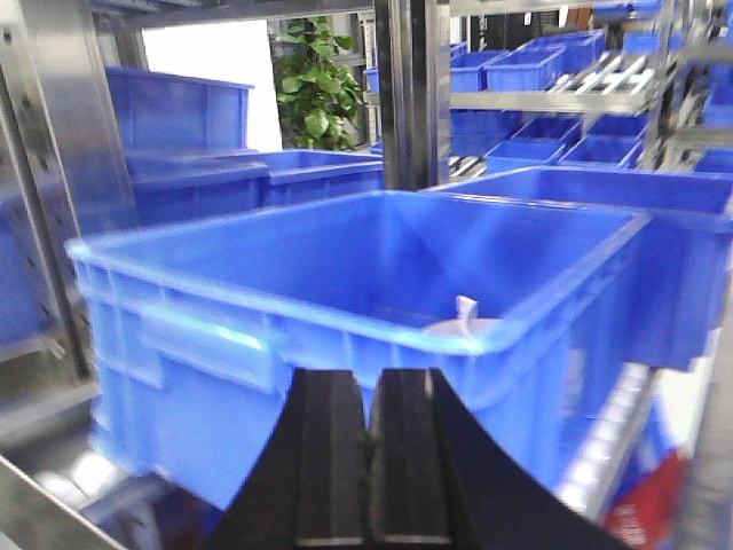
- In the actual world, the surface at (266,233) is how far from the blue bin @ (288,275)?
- About 5.7 cm.
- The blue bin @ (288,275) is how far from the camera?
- About 58.1 cm.
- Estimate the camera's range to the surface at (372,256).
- About 70.7 cm.
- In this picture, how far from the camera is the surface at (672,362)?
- About 61.1 cm.
